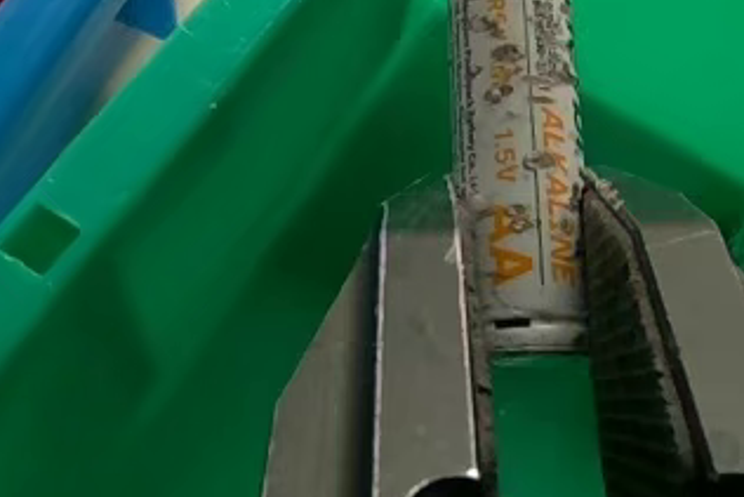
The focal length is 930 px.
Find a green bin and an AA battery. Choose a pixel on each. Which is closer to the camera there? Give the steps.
Green bin: at (189, 366), depth: about 18.0 cm
AA battery: at (519, 126), depth: about 10.3 cm
Depths: 10.3 < 18.0
Closer: AA battery
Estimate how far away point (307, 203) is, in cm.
20.6
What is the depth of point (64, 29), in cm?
14.2
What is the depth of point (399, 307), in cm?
7.2
